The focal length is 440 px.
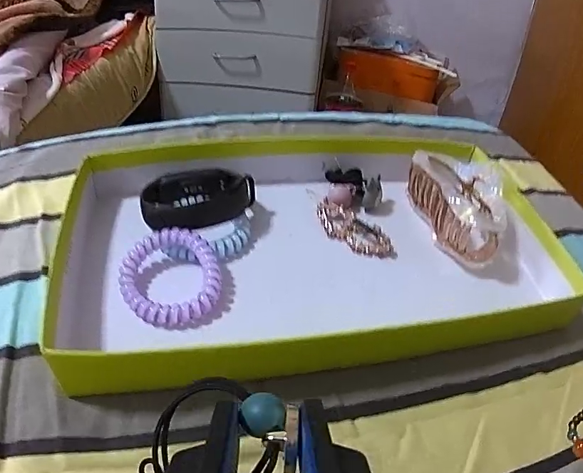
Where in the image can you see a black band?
[198, 199]

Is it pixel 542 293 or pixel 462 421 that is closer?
pixel 462 421

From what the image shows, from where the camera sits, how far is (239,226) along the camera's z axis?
24.3 cm

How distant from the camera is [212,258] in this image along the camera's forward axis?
0.214m

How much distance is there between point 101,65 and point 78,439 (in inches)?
33.78

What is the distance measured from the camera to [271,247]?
24.3 centimetres

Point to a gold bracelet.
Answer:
(458, 220)

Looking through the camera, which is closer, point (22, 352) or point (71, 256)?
point (22, 352)

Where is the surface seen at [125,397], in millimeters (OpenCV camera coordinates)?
(-70, 67, 167)

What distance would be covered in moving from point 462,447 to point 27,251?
10.02 inches

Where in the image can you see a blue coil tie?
(230, 241)

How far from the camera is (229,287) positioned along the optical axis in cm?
21.8

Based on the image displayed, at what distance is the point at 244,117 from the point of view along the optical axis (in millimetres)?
364

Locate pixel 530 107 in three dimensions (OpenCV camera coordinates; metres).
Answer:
(0.699, -0.401, 1.115)

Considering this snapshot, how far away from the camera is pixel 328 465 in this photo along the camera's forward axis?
0.084 metres

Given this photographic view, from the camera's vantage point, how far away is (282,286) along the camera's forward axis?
0.222 meters

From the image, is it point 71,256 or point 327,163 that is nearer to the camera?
point 71,256

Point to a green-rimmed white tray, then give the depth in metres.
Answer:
(308,348), 0.168 metres

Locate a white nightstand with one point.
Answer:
[241,31]

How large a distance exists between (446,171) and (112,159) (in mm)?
212

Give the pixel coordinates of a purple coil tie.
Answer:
[177,281]

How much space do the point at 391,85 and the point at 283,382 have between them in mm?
1129

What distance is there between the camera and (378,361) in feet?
0.628
